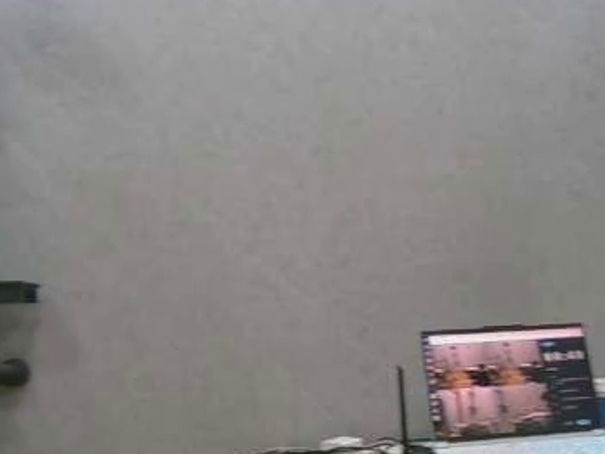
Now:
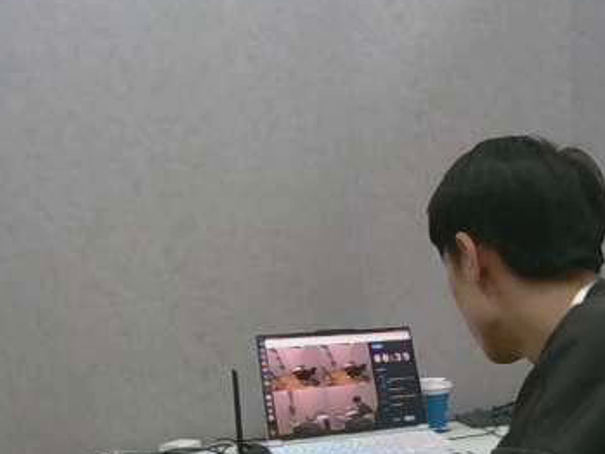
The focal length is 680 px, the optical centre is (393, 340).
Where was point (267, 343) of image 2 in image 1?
[432, 340]
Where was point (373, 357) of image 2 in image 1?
[543, 356]
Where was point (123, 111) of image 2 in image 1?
[289, 105]
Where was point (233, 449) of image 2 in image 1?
[397, 450]
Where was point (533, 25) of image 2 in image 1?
out of view
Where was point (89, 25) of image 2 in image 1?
[256, 21]
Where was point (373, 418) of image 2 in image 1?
[544, 421]
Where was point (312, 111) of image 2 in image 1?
[477, 95]
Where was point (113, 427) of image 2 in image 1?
[277, 421]
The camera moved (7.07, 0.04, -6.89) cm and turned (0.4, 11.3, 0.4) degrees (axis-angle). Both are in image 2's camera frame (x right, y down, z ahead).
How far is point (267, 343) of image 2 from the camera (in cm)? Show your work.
Match in image 1: (432, 340)
Lens distortion: small
With the camera's turn undone = (432, 340) rotated by (-0.4, -11.3, -0.4) degrees = (297, 345)
Parallax in x = 297 - 267 = 30 px
Pixels from centre = 297 - 393 = -96 px
Depth = (focal length × move right - pixels from centre × move ahead) / parallax = (680 × 7.07 - (-96) × (-6.89)) / 30 = (4807.6 - 661.44) / 30 = 4146.16 / 30 = 138.2 cm
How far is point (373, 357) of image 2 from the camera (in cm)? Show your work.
Match in image 1: (543, 356)
Lens distortion: small
With the camera's turn undone = (543, 356) rotated by (-0.4, -11.3, -0.4) degrees = (407, 360)
Parallax in x = 407 - 373 = 34 px
Pixels from centre = 407 - 393 = 14 px
Depth = (focal length × move right - pixels from centre × move ahead) / parallax = (680 × 7.07 - 14 × (-6.89)) / 34 = (4807.6 - (-96.46)) / 34 = 4904.06 / 34 = 144.2 cm
